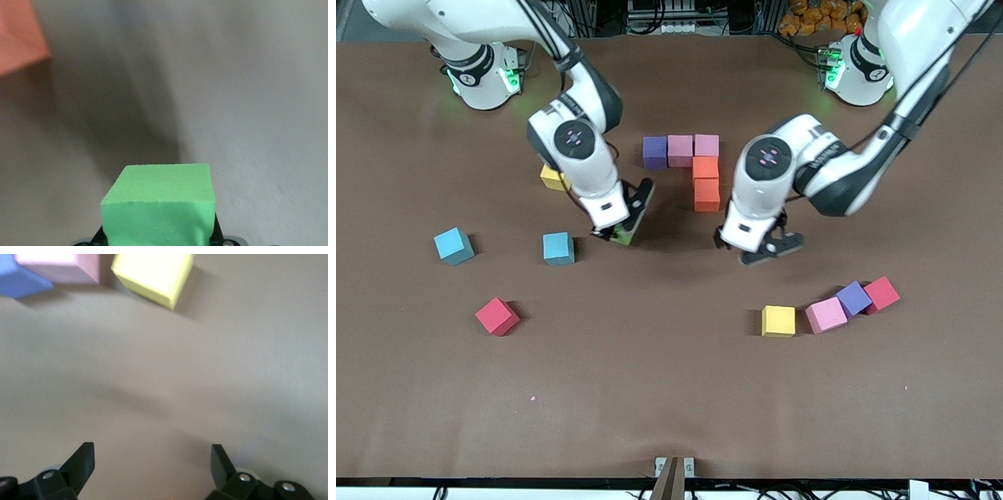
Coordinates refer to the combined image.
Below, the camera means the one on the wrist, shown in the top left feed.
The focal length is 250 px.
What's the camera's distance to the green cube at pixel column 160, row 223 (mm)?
I'd estimate 116 millimeters.

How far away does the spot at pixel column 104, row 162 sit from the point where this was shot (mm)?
Around 234 millimeters.

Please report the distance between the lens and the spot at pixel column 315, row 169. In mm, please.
It's 220 millimeters away.

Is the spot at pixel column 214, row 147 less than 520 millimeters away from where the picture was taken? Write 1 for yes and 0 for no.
1

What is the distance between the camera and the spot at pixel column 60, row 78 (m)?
I'd estimate 0.237 meters.

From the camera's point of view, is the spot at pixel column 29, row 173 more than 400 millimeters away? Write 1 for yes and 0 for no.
0

